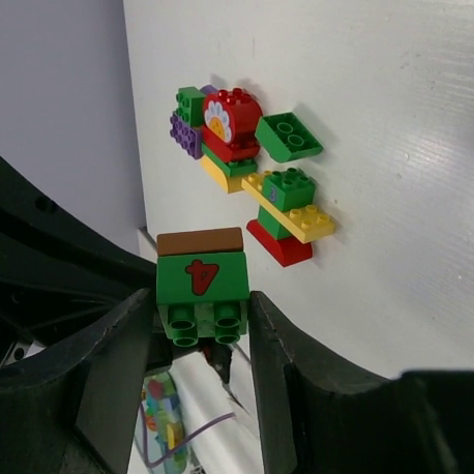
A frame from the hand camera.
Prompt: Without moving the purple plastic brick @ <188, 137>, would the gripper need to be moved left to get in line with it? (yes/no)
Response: yes

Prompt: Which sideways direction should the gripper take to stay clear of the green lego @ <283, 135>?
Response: left

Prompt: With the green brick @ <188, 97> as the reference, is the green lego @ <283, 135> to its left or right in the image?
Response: right

